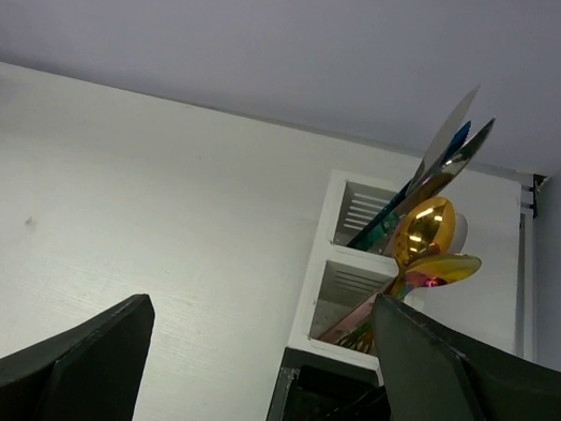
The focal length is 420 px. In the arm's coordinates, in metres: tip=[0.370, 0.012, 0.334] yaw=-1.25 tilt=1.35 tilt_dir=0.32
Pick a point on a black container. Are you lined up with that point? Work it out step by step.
Black container: pixel (274, 418)
Where the gripper would land if it went straight down: (261, 415)
Offset right in the image ≈ 0.010 m
Offset up in the image ≈ -0.016 m
Image right, in the arm's axes = (cos(yaw), sin(yaw)) = (cos(-1.25), sin(-1.25)) = (0.315, -0.949)
Image up, in the arm's axes = (-sin(yaw), cos(yaw)) = (0.949, 0.315)
Move = offset right × image right + offset up × image up = 0.010 × (0.315, -0.949) + (-0.016) × (0.949, 0.315) = (-0.012, -0.015) m
Goal = tip + move = (0.370, 0.012) + (-0.012, -0.015) = (0.358, -0.003) m
Length of the move = √((-0.012)² + (-0.015)²) = 0.019 m
Lined up (within 0.02 m)? 0.019 < 0.02, so yes
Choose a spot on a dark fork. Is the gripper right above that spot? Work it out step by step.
Dark fork: pixel (350, 412)
Where the gripper would land if it went straight down: (261, 415)
Offset right in the image ≈ 0.074 m
Offset up in the image ≈ -0.009 m
Image right, in the arm's axes = (cos(yaw), sin(yaw)) = (cos(-1.25), sin(-1.25)) = (0.315, -0.949)
Image up, in the arm's axes = (-sin(yaw), cos(yaw)) = (0.949, 0.315)
Move = offset right × image right + offset up × image up = 0.074 × (0.315, -0.949) + (-0.009) × (0.949, 0.315) = (0.015, -0.073) m
Goal = tip + move = (0.370, 0.012) + (0.015, -0.073) = (0.385, -0.061) m
Length of the move = √(0.015² + (-0.073)²) = 0.075 m
Lined up (within 0.02 m)? 0.075 ≥ 0.02, so no
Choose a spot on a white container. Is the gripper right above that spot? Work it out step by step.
White container: pixel (312, 300)
Where the gripper would land if it went straight down: (261, 415)
Offset right in the image ≈ 0.043 m
Offset up in the image ≈ 0.079 m
Image right, in the arm's axes = (cos(yaw), sin(yaw)) = (cos(-1.25), sin(-1.25)) = (0.315, -0.949)
Image up, in the arm's axes = (-sin(yaw), cos(yaw)) = (0.949, 0.315)
Move = offset right × image right + offset up × image up = 0.043 × (0.315, -0.949) + 0.079 × (0.949, 0.315) = (0.089, -0.016) m
Goal = tip + move = (0.370, 0.012) + (0.089, -0.016) = (0.459, -0.004) m
Length of the move = √(0.089² + (-0.016)²) = 0.090 m
Lined up (within 0.02 m)? 0.090 ≥ 0.02, so no
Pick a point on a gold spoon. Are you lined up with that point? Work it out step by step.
Gold spoon: pixel (424, 230)
Where the gripper would land if it went straight down: (261, 415)
Offset right in the image ≈ 0.137 m
Offset up in the image ≈ 0.127 m
Image right, in the arm's axes = (cos(yaw), sin(yaw)) = (cos(-1.25), sin(-1.25)) = (0.315, -0.949)
Image up, in the arm's axes = (-sin(yaw), cos(yaw)) = (0.949, 0.315)
Move = offset right × image right + offset up × image up = 0.137 × (0.315, -0.949) + 0.127 × (0.949, 0.315) = (0.164, -0.090) m
Goal = tip + move = (0.370, 0.012) + (0.164, -0.090) = (0.534, -0.078) m
Length of the move = √(0.164² + (-0.090)²) = 0.187 m
Lined up (within 0.02 m)? 0.187 ≥ 0.02, so no
